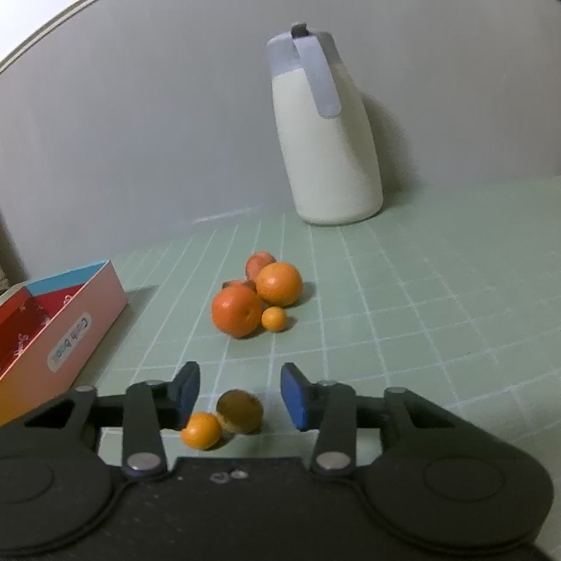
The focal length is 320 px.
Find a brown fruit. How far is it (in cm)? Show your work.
Position in the image: (240, 411)
Edge pixels: (215, 412), (263, 412)
Apparent span = 263 - 215 = 48 px
True span ≈ 2.5 cm
Depth = focal length × true span / apparent span = 320 × 2.5 / 48 = 16.7 cm
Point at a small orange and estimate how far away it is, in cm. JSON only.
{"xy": [201, 430], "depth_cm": 15.9}
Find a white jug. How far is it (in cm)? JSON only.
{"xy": [326, 143], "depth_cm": 34.4}
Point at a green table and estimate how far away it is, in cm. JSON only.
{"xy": [442, 302], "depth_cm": 21.2}
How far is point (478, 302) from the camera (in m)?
0.195
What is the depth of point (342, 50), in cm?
37.9
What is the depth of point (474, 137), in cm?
39.1
